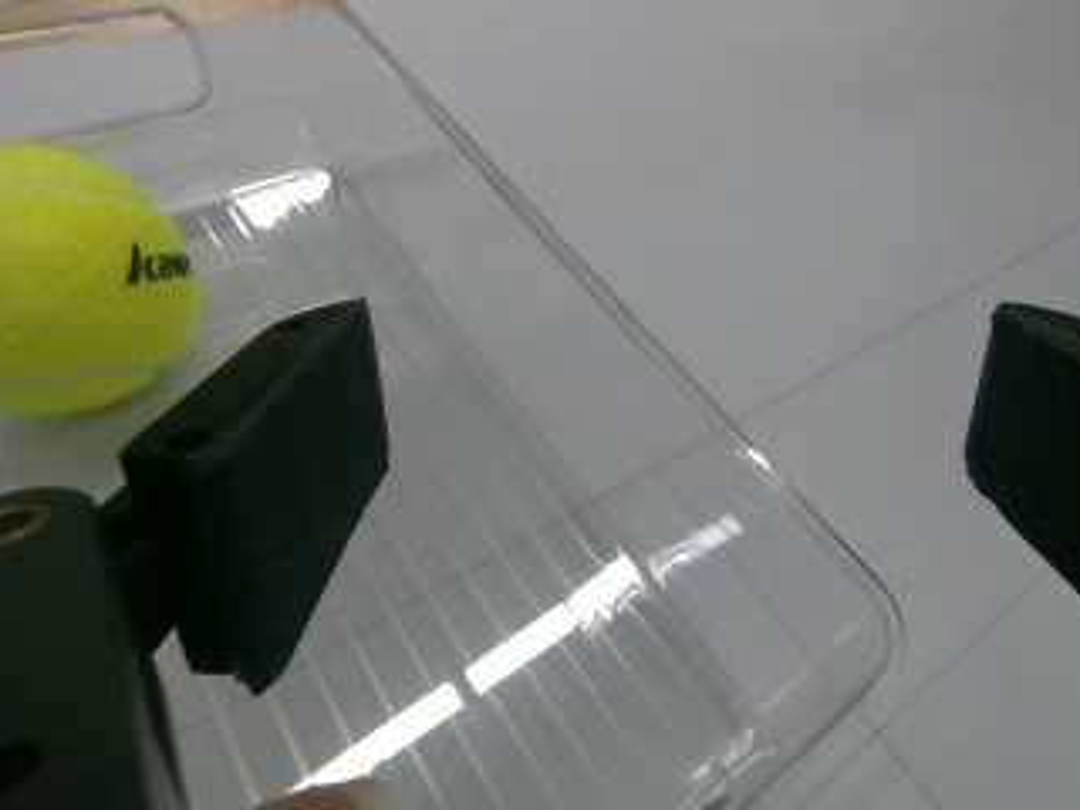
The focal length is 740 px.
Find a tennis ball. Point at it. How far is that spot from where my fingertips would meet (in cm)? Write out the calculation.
Where the fingertips would meet: pixel (663, 373), depth ≈ 10.8 cm
Tennis ball: pixel (55, 295), depth ≈ 16.1 cm
Forward = object depth - fingertip depth = 16.1 - 10.8 = 5.3 cm
Right of the fingertips ≈ -13.3 cm
Down from the fingertips ≈ -2.0 cm
Distance = √(forward² + right² + down²) = √(5.3² + (-13.3)² + (-2.0)²) = 14.5 cm
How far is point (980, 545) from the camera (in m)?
0.22
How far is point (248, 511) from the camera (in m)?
0.07
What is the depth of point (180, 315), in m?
0.19
